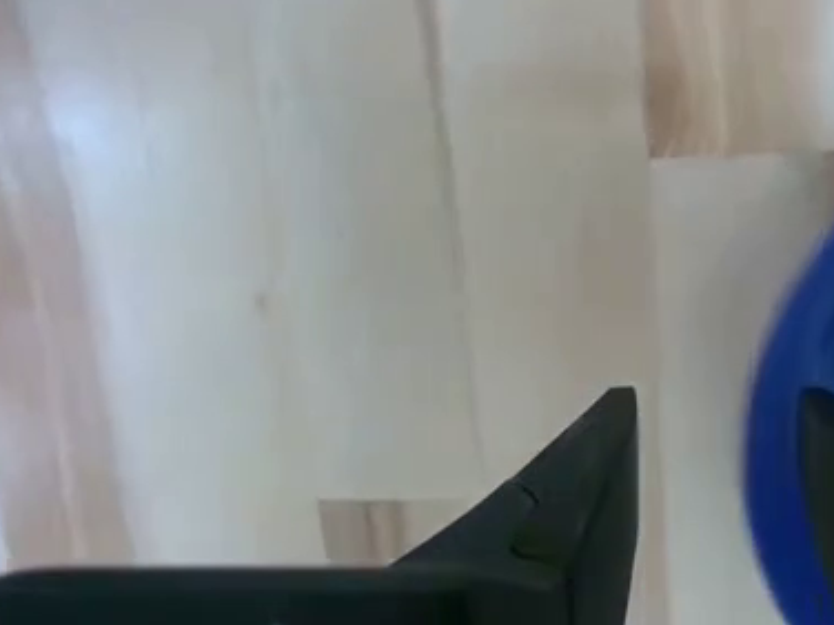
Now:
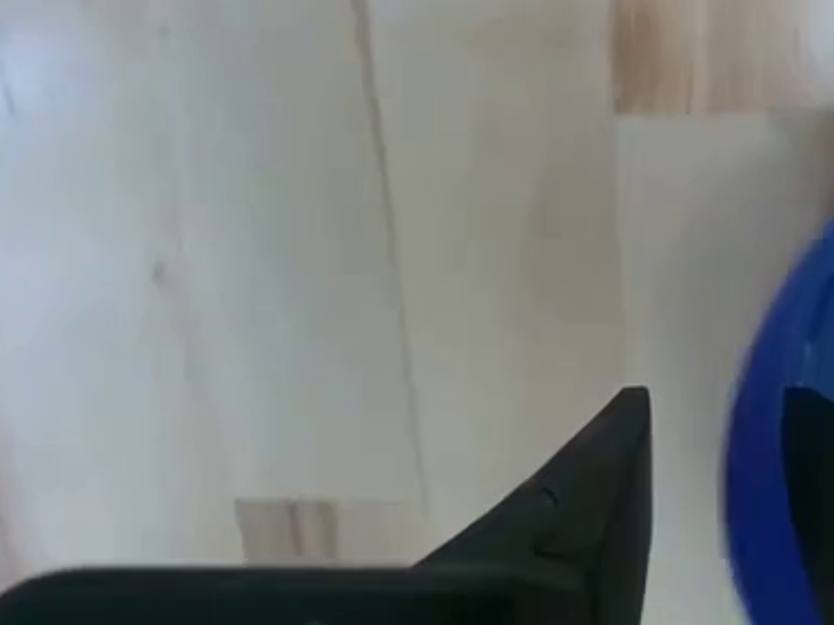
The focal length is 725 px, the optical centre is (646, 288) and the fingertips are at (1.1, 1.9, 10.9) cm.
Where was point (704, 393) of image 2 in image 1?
[725, 398]
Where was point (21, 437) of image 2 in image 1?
[142, 449]
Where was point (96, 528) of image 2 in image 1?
[202, 529]
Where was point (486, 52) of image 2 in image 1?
[540, 104]
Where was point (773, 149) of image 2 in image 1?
[788, 186]
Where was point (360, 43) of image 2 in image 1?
[435, 98]
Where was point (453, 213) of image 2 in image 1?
[512, 246]
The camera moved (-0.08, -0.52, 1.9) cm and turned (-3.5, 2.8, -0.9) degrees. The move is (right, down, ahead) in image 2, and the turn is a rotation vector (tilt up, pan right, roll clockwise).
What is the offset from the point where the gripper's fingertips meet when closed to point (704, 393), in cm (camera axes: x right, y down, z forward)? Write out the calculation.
Same point in image 1: (725, 398)
Lens distortion: small
Without the rotation = (725, 398) rotated by (3.5, -2.8, 0.9) degrees = (687, 354)
Parallax in y = 354 - 393 = -39 px
Pixels from centre = 354 - 288 = 66 px
Depth = (focal length * move down - pixels from centre * move ahead) / parallax = (725 * (-0.52) - 66 * 1.9) / (-39) = (-377 - 125.4) / (-39) = -502.4 / (-39) = 12.9 cm
Right of the camera = (x - centre x) * depth / focal length = (704 - 646) * 12.9 / 725 = 1.0 cm
Down from the camera = (y - centre y) * depth / focal length = (393 - 288) * 12.9 / 725 = 1.9 cm
Offset = (right, down, depth) - fingertips = (1.0, 1.9, 12.9) - (1.1, 1.9, 10.9) = (-0.1, 0.0, 2.0) cm
Between the fingers? no
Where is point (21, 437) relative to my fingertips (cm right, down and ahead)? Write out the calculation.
Same point in image 1: (142, 449)
Lens distortion: small
Without the rotation = (142, 449) rotated by (3.5, -2.8, 0.9) degrees = (92, 400)
Parallax in x = 92 - 21 = 71 px
Pixels from centre = 92 - 646 = -554 px
Depth = (focal length * move right - pixels from centre * move ahead) / parallax = (725 * (-0.08) - (-554) * 1.9) / 71 = (-58 - (-1052.6)) / 71 = 994.6 / 71 = 14.0 cm
Right of the camera ~ -12.3 cm
Down from the camera ~ 2.9 cm
Offset = (right, down, depth) - fingertips = (-12.3, 2.9, 14.0) - (1.1, 1.9, 10.9) = (-13.4, 1.0, 3.1) cm
Between the fingers? no
